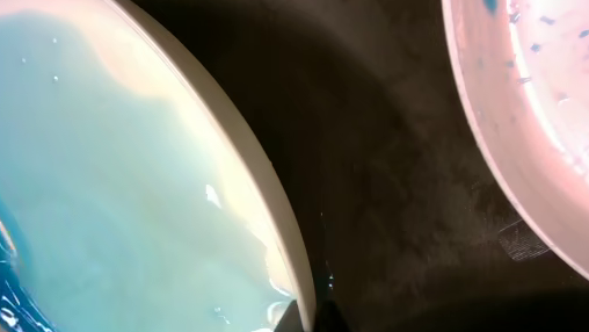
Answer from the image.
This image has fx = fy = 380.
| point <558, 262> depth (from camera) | 102 mm. |
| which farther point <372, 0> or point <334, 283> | Point <334, 283>. |
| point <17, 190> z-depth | 155 mm. |
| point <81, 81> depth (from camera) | 122 mm. |
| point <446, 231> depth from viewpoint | 109 mm. |
